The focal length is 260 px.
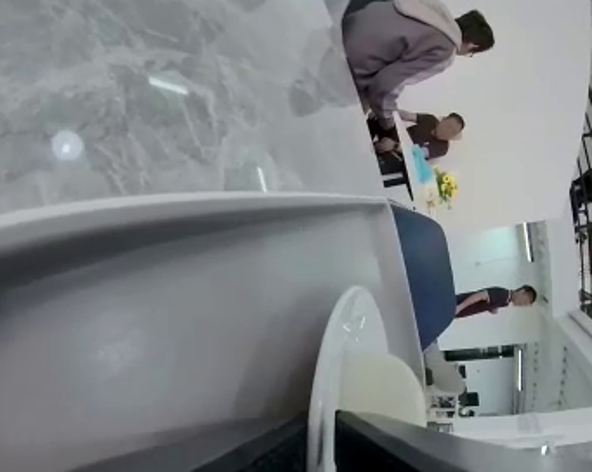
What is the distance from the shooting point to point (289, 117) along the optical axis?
0.204 m

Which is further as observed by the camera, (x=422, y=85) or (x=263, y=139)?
(x=422, y=85)

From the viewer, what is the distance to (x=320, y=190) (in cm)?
22.1

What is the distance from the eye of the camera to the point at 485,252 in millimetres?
4011

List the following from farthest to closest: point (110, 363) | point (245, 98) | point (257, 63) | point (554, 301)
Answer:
point (554, 301) → point (257, 63) → point (245, 98) → point (110, 363)

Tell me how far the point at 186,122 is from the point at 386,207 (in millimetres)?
245

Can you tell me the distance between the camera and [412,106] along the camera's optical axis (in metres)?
2.481

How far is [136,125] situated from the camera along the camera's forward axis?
0.307 feet

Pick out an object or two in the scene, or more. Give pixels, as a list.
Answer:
- tray (111, 285)

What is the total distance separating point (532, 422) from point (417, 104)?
10.710 ft

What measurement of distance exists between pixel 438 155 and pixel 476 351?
417.5 cm

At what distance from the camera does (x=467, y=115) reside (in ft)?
7.355

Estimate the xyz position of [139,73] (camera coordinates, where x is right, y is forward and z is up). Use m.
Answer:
(-0.066, 0.099, 0.070)

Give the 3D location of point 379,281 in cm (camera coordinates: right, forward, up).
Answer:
(8.3, 25.1, -4.5)

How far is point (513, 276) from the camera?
3.764m

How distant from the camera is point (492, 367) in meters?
3.931

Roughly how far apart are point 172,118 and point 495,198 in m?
2.977

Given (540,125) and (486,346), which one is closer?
(540,125)
